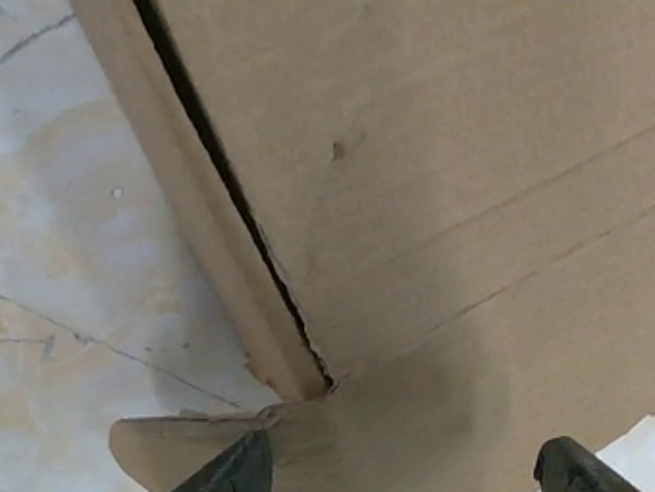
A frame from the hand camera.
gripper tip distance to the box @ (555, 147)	0.066 m
